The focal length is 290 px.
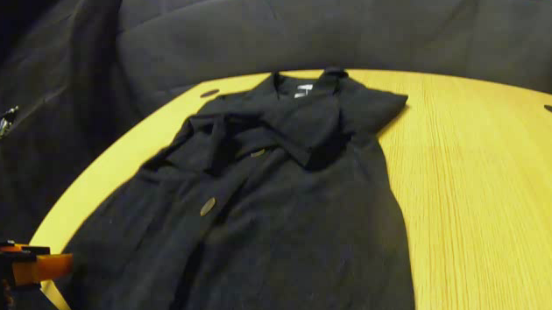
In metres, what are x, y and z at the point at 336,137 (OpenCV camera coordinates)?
(0.064, -0.023, 0.309)

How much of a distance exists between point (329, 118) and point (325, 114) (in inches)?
0.50

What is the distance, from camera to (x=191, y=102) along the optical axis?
2.407 ft

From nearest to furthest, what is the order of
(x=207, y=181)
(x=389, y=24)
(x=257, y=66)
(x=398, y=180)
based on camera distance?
1. (x=398, y=180)
2. (x=207, y=181)
3. (x=389, y=24)
4. (x=257, y=66)

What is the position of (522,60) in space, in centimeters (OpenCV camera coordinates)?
(59.6, -35.9, 54.6)

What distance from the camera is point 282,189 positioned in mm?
262

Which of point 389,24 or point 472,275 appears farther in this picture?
point 389,24

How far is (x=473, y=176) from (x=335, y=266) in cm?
18.7

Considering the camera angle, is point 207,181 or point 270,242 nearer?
point 270,242

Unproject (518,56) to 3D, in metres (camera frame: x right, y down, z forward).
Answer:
(0.580, -0.369, 0.547)

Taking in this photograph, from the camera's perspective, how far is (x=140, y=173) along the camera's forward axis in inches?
14.00

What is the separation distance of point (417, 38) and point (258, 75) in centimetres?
44.8

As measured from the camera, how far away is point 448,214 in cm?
20.7

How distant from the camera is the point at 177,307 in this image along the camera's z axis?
0.579 feet

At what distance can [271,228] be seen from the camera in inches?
8.91

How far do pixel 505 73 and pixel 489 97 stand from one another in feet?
0.831

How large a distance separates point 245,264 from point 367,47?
29.00 inches

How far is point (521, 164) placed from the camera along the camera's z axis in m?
0.255

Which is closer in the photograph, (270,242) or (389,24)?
(270,242)

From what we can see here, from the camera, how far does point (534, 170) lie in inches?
9.49

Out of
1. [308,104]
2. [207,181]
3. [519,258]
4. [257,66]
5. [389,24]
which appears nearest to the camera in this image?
[519,258]

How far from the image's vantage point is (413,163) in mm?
286

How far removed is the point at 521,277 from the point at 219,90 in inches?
30.48
